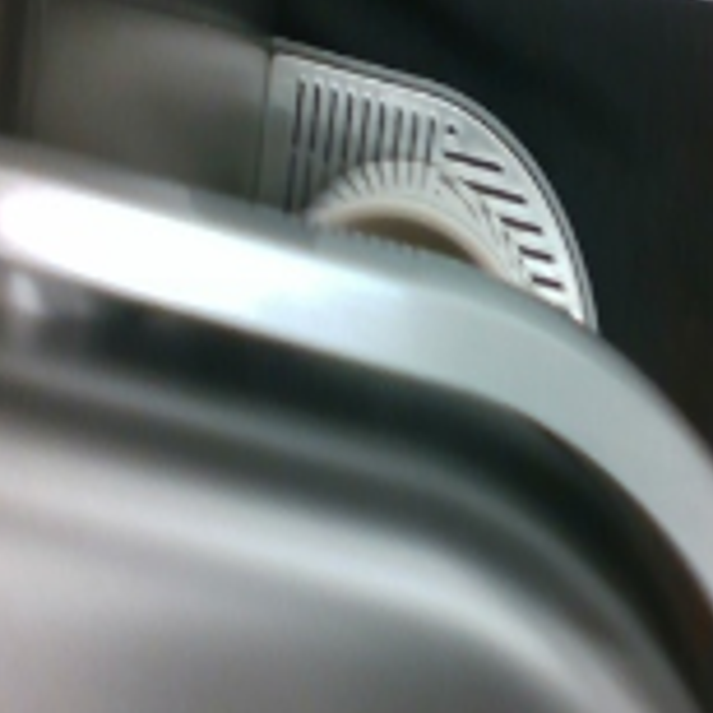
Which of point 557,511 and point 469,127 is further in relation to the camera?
point 469,127

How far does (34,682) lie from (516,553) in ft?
0.160

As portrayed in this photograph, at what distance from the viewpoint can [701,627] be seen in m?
0.129

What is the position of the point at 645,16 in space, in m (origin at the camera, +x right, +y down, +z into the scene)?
(0.104, -0.082, 0.402)

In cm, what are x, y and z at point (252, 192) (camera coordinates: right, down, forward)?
(-3.5, -3.7, 38.8)

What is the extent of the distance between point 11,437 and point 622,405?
6.5 cm

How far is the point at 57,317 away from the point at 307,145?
0.266 meters

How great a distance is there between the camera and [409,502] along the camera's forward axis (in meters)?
0.120

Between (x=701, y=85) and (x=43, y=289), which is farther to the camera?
(x=701, y=85)

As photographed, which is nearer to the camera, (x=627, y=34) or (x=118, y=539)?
(x=118, y=539)

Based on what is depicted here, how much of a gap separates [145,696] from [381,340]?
3.6cm

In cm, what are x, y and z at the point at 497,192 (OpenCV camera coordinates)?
(4.9, -3.8, 39.0)

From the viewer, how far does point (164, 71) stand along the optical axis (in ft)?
0.832

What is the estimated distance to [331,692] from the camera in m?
0.114

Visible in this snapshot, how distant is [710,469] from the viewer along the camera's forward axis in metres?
0.129

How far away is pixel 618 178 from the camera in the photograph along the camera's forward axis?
409 millimetres

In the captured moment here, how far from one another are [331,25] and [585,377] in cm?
29.4

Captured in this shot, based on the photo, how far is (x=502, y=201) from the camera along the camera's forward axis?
0.390 meters

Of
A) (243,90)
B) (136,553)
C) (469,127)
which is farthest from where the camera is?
(469,127)

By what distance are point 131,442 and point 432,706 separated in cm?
3.6

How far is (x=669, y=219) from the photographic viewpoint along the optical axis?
1.344ft

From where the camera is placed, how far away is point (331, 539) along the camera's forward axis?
11.6 centimetres

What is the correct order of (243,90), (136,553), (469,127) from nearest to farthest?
1. (136,553)
2. (243,90)
3. (469,127)
